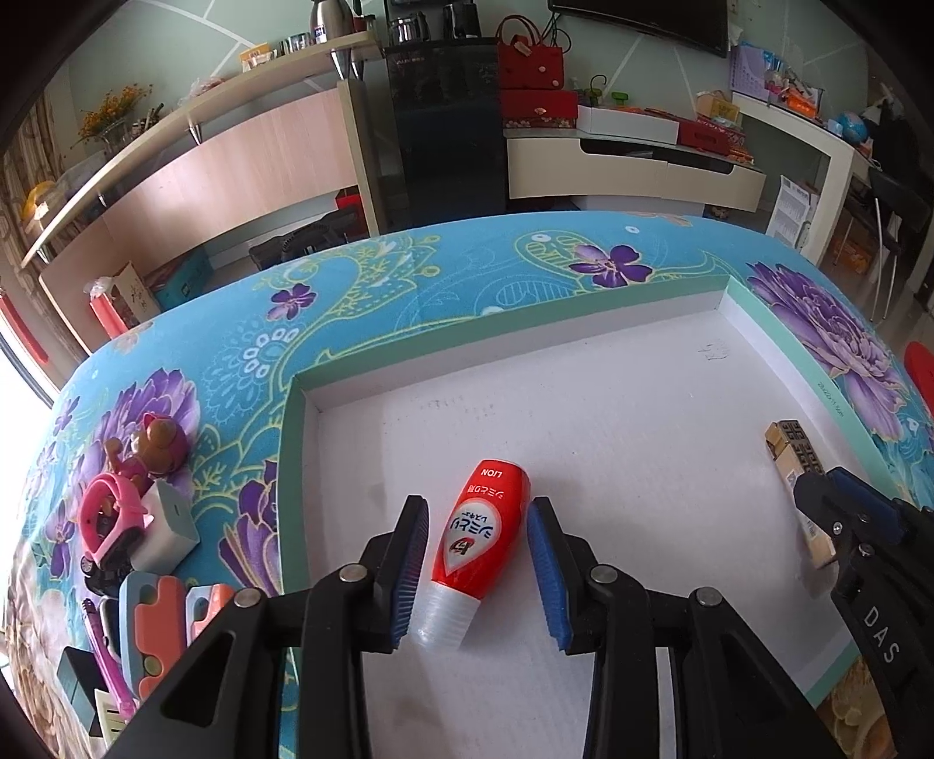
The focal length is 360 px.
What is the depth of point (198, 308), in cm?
27.4
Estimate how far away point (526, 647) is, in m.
0.112
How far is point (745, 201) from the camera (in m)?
1.122
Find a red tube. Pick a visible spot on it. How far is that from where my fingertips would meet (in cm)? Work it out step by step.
Where the fingertips would meet: at (473, 505), depth ~ 13.1 cm
Red tube: at (481, 528), depth ~ 11.9 cm
Ahead = object depth - fingertip depth = 11.9 - 13.1 = -1.2 cm
Right of the fingertips ~ 0.3 cm
Down from the fingertips ~ 0.6 cm
Straight-line distance = sqrt(ahead**2 + right**2 + down**2) = sqrt((-1.2)**2 + 0.3**2 + 0.6**2) = 1.4 cm
